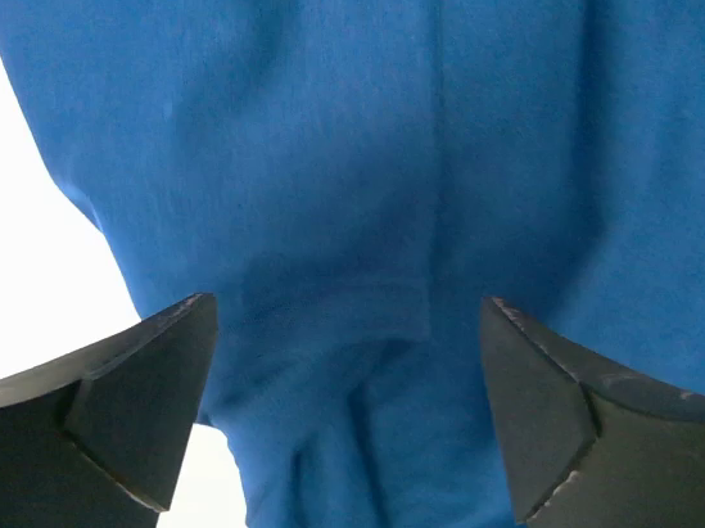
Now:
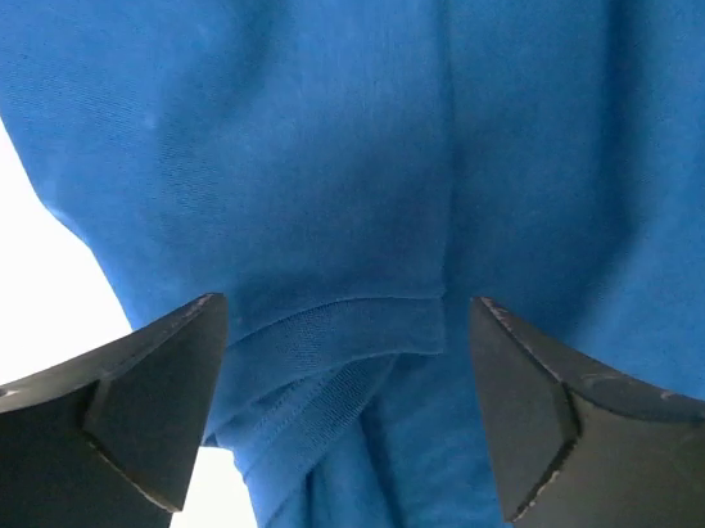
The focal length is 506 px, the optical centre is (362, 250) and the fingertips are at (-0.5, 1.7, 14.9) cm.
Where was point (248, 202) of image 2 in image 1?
[254, 190]
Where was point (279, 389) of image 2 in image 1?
[273, 370]
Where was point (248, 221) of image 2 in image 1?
[253, 208]
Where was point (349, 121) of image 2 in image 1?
[350, 119]
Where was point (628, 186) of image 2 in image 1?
[596, 188]
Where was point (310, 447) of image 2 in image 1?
[300, 427]
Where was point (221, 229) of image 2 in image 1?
[228, 214]
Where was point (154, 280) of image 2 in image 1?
[162, 261]
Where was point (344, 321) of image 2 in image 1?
[337, 306]
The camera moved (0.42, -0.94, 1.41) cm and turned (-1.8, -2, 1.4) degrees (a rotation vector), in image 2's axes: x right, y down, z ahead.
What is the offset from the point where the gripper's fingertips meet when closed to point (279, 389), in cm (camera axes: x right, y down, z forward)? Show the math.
Same point in image 1: (273, 370)
Lens distortion: small
Without the rotation = (273, 370) rotated by (1.8, 2, -1.4) degrees = (294, 355)
Parallax in y = 355 − 389 = -34 px
Pixels from centre = 355 − 250 = 105 px
Depth = (focal length × move down − pixels from centre × move ahead) / parallax = (506 × (-0.94) − 105 × 1.41) / (-34) = (-475.64 − 148.05) / (-34) = -623.69 / (-34) = 18.3 cm
Right of the camera = (x − centre x) × depth / focal length = (279 − 362) × 18.3 / 506 = -3.0 cm
Down from the camera = (y − centre y) × depth / focal length = (389 − 250) × 18.3 / 506 = 5.0 cm
From the fingertips = (right, down, depth) − fingertips = (-3.0, 5.0, 18.3) − (-0.5, 1.7, 14.9) = (-2.5, 3.3, 3.4) cm
If I closed now, would that point be between the fingertips? no
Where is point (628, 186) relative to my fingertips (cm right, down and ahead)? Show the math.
Same point in image 1: (596, 188)
Lens distortion: small
Without the rotation = (596, 188) rotated by (1.8, 2, -1.4) degrees = (617, 165)
Parallax in y = 165 − 186 = -21 px
Pixels from centre = 165 − 250 = -85 px
Depth = (focal length × move down − pixels from centre × move ahead) / parallax = (506 × (-0.94) − (-85) × 1.41) / (-21) = (-475.64 − (-119.85)) / (-21) = -355.79 / (-21) = 16.9 cm
Right of the camera = (x − centre x) × depth / focal length = (628 − 362) × 16.9 / 506 = 8.9 cm
Down from the camera = (y − centre y) × depth / focal length = (186 − 250) × 16.9 / 506 = -2.1 cm
From the fingertips = (right, down, depth) − fingertips = (8.9, -2.1, 16.9) − (-0.5, 1.7, 14.9) = (9.4, -3.8, 2.0) cm
If I closed now, would that point be between the fingertips? no
